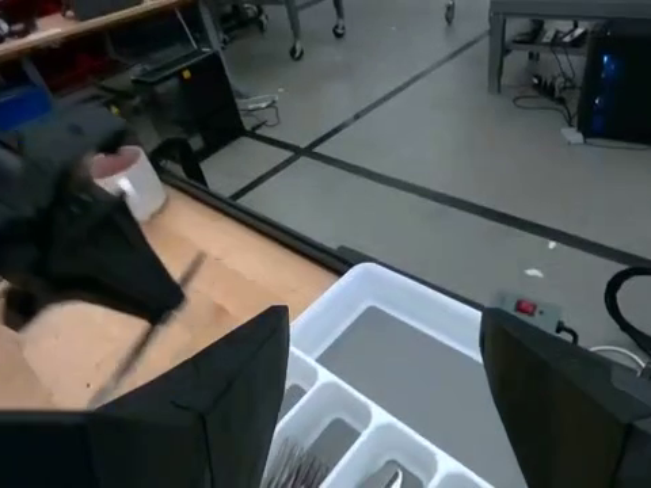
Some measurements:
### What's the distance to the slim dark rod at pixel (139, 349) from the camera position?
49 cm

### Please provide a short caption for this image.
Robot workspace with a white cutlery tray

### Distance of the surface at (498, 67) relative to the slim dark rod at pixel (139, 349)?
278 cm

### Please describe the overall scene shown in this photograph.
The view from a gripper shows a white compartmented tray holding some cutlery at the edge of a wooden work surface. To the left, a blurred black mechanical device and a light-coloured mug are visible. Beyond the table is a grey floor marked with dark lines, along with furniture and electronic equipment.

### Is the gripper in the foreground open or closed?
It is open.

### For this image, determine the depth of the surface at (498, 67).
265 cm

